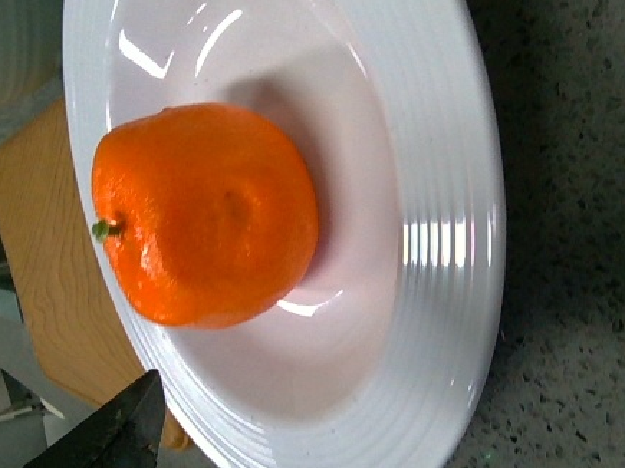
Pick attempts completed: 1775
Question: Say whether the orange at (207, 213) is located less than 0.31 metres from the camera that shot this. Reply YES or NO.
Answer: YES

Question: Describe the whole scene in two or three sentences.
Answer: A shiny orange citrus fruit with a small green stem sits in a white dish with a ridged rim. The dish is on a dark speckled surface, with a light brown wooden surface on the left. A black object pokes in at the lower left, probably part of the gripper.

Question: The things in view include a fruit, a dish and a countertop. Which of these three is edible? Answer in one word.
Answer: Fruit

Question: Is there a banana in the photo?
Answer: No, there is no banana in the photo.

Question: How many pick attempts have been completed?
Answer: 1775 pick attempts have been completed.

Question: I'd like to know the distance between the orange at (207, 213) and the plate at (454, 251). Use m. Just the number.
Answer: 0.073

